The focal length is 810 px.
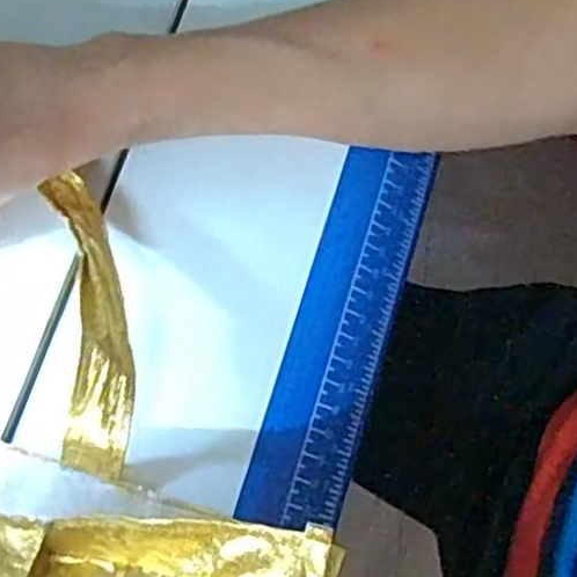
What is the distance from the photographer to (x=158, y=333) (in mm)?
321

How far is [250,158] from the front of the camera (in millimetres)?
331

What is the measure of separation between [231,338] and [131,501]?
71 mm

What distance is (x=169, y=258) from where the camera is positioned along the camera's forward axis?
326 mm

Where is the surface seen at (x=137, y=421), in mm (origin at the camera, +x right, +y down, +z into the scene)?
(-57, 51, 309)

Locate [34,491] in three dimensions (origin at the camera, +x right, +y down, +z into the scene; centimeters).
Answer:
(-9.2, 7.3, 29.4)

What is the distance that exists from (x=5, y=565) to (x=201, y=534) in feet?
0.20

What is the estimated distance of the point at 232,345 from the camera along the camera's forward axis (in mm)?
319

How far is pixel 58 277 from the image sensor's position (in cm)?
32.2

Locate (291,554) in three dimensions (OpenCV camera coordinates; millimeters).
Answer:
(1, 88, 268)

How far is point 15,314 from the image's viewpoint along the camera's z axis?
1.052ft

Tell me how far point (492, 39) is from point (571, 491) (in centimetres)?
22.0

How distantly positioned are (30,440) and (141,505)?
4.9 cm

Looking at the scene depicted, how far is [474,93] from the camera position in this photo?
309 mm

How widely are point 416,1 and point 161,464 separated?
199 mm

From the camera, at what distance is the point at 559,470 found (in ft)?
1.34

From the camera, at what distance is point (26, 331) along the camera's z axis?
0.32 metres
